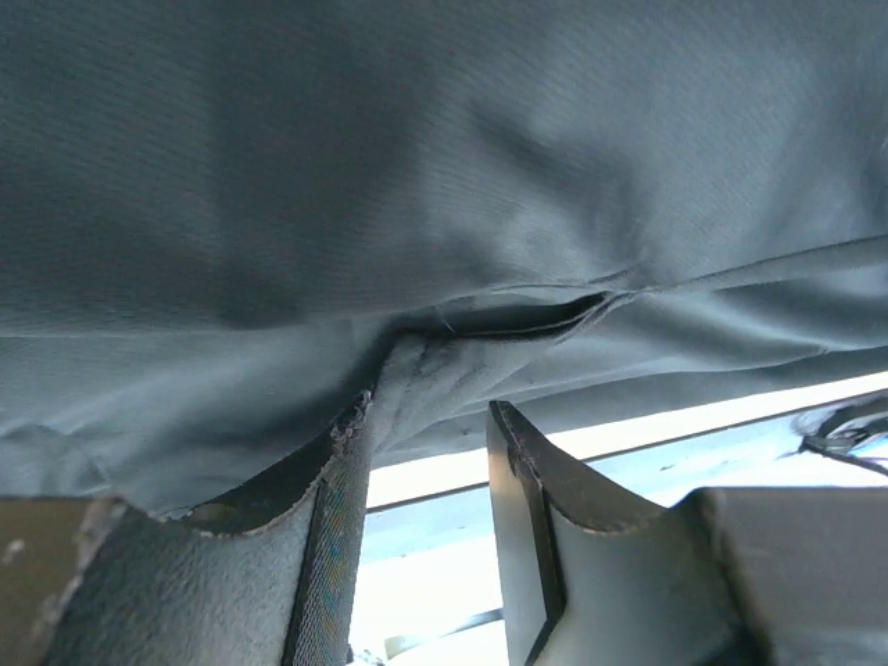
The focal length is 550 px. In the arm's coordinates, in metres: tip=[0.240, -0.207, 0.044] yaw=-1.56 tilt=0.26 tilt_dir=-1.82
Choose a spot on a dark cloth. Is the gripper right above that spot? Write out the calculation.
Dark cloth: pixel (590, 211)
Where the gripper would land: (414, 336)
Gap right in the image ≈ 0.041 m
Gap up in the image ≈ 0.047 m
Image right, in the arm's axes = (cos(yaw), sin(yaw)) = (cos(-1.56), sin(-1.56)) = (0.011, -1.000)
Image up, in the arm's axes = (-sin(yaw), cos(yaw)) = (1.000, 0.011)
Move = gap right × image right + gap up × image up = 0.041 × (0.011, -1.000) + 0.047 × (1.000, 0.011) = (0.047, -0.040) m
Target = tip + move = (0.240, -0.207) + (0.047, -0.040) = (0.287, -0.247) m
Length of the move = √(0.047² + (-0.040)²) = 0.062 m
Lined up (within 0.02 m)? 0.062 ≥ 0.02, so no
